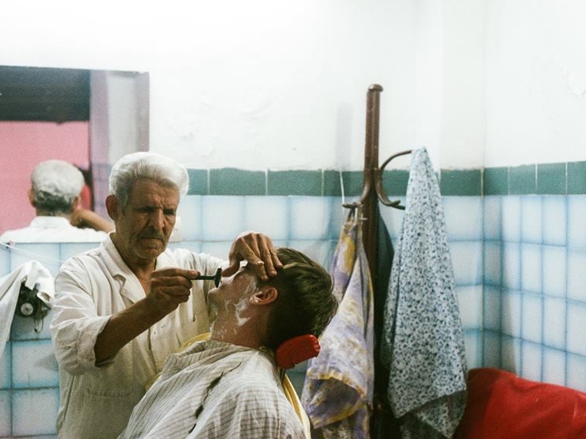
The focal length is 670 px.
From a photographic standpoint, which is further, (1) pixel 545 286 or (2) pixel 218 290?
(1) pixel 545 286

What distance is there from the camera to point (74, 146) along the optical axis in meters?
2.38

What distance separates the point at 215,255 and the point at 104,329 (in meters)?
0.83

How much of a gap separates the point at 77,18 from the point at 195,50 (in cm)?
42

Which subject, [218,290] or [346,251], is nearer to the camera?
[218,290]

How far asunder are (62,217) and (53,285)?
241 millimetres

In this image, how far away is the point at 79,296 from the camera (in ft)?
6.18

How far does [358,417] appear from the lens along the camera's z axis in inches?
92.5

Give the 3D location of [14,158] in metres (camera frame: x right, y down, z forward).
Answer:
(-0.96, -0.21, 2.34)

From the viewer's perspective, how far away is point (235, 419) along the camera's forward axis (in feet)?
4.85

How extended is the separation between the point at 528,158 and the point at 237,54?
115cm

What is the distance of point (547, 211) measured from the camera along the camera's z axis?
2.35 m

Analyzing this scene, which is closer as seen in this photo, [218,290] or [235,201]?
[218,290]

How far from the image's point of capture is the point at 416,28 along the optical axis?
9.06ft

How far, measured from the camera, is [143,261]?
2065mm

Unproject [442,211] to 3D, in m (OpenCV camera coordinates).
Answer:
(0.55, -0.03, 2.44)

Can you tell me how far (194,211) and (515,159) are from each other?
1.22 metres

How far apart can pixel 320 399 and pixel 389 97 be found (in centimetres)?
123

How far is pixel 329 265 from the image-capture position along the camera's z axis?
265 centimetres

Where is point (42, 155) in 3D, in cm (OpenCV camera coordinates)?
(-87, -22, 237)

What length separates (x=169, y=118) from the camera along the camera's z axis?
2472 mm
